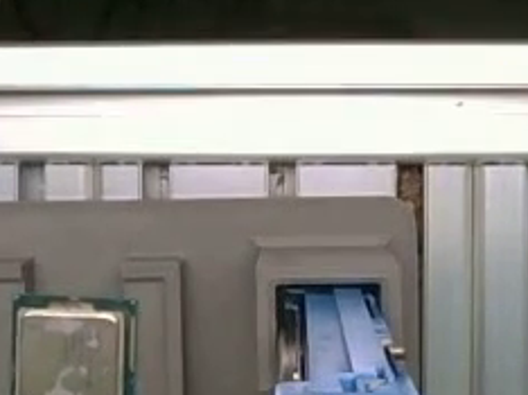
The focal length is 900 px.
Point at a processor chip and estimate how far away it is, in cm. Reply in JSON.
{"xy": [71, 339], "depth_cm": 26.3}
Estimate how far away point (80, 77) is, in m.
0.282
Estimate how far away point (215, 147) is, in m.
0.281
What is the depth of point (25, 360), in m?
0.264
